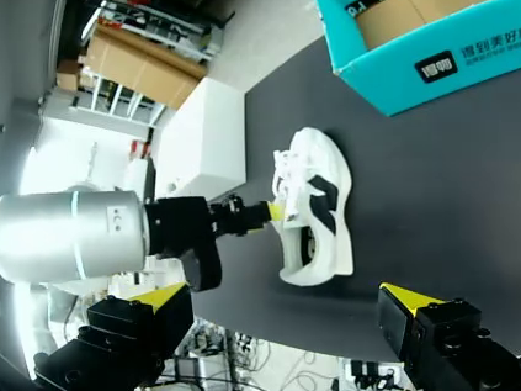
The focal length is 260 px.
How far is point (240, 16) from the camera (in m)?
2.886
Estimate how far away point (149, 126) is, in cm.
475.6
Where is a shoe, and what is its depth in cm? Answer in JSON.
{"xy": [315, 220], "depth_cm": 40.5}
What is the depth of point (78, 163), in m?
3.707
